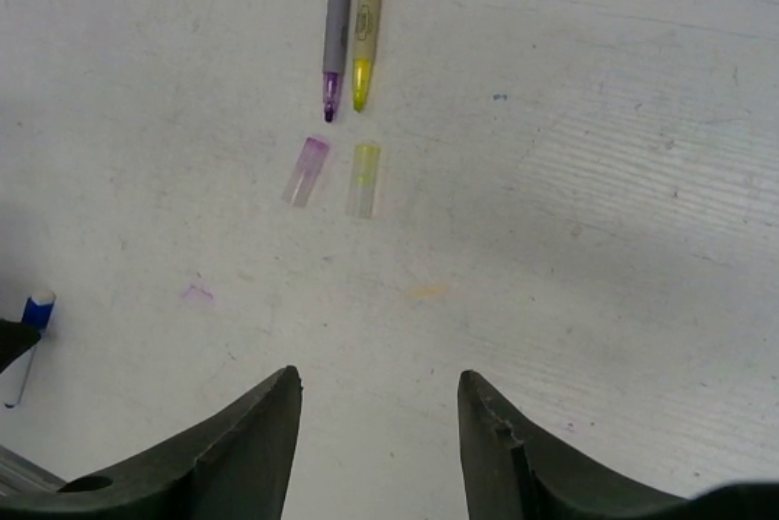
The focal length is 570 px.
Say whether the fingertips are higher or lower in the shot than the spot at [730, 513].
higher

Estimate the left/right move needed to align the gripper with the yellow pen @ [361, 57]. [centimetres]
left by 1.6 centimetres

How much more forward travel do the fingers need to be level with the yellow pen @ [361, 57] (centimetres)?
21.2 centimetres

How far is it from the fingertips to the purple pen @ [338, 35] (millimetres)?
228 millimetres

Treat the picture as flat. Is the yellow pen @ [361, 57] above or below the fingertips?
above

